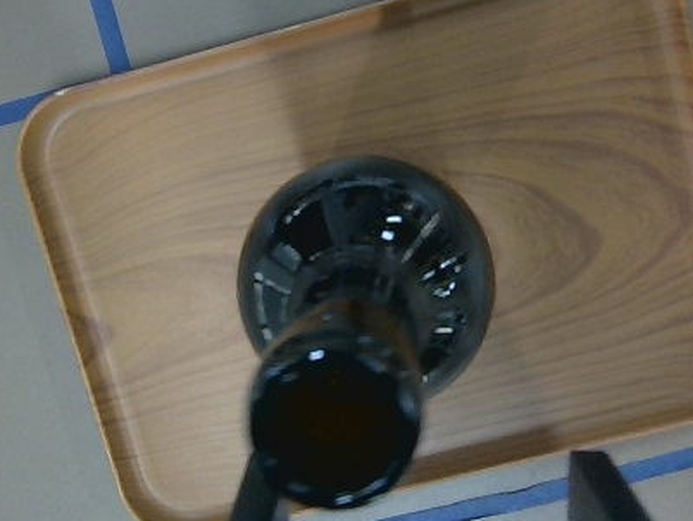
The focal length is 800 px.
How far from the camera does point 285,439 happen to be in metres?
0.134

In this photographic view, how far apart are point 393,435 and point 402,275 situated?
0.215ft

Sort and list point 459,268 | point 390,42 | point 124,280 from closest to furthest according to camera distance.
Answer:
point 459,268 → point 390,42 → point 124,280

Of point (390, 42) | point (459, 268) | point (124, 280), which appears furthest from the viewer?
point (124, 280)

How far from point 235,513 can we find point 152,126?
0.881 feet

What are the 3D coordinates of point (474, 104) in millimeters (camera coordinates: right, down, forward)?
(59, -72, 362)

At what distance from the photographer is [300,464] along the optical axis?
0.134 meters

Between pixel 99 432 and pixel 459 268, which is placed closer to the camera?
pixel 459 268

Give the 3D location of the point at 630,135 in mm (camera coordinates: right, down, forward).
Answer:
(130, -57, 359)

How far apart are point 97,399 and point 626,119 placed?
0.284 meters

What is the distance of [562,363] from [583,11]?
16.3 centimetres

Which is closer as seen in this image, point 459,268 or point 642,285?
point 459,268

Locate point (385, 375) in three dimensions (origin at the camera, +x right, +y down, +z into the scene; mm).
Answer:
(6, 19, 132)

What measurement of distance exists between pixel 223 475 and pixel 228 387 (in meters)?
0.045

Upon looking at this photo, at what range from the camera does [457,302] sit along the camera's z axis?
212mm

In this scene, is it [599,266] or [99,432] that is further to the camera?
[99,432]

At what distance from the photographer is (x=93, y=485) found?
0.409 m

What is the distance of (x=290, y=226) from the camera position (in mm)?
212

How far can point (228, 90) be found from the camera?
369 millimetres

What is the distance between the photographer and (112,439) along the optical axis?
0.400 metres

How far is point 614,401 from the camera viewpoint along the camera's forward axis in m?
0.380

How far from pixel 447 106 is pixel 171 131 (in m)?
0.130

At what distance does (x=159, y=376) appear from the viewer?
15.55 inches
